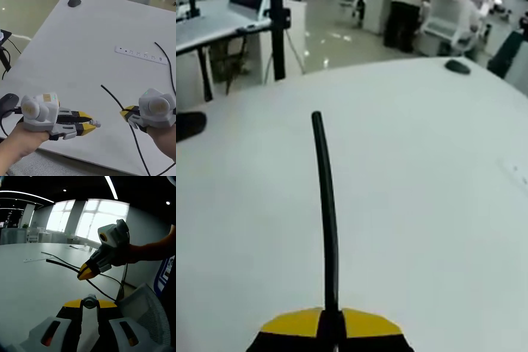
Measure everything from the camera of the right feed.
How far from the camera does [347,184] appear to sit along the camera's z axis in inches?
13.64

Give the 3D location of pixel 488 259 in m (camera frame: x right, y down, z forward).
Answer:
(0.184, 0.107, 0.289)

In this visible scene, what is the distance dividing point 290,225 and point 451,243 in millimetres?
204

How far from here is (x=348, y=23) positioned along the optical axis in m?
3.935

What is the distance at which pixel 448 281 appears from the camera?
264mm

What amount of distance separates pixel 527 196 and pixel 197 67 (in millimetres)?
1844

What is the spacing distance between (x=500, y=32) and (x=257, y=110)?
556.1cm

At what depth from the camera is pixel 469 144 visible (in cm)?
46.9

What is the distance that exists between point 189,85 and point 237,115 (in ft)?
4.600

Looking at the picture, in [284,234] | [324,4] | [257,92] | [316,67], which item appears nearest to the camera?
[284,234]

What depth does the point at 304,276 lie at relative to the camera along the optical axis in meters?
0.247

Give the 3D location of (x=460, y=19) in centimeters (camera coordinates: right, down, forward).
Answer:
(125.1, -172.4, 222.7)

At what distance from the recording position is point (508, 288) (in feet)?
0.856

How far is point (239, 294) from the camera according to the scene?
0.219m

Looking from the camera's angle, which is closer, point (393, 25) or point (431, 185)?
point (431, 185)

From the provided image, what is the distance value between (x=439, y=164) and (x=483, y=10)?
11.591ft

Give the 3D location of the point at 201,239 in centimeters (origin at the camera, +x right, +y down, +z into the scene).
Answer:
(-17.6, 7.4, 25.3)

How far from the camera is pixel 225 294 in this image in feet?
0.707

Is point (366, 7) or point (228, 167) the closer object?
point (228, 167)

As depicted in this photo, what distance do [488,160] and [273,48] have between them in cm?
60.5

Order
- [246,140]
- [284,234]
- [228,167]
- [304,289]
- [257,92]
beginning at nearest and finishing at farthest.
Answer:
[304,289], [284,234], [228,167], [246,140], [257,92]

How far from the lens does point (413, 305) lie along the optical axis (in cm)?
23.9

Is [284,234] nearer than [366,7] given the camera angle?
Yes
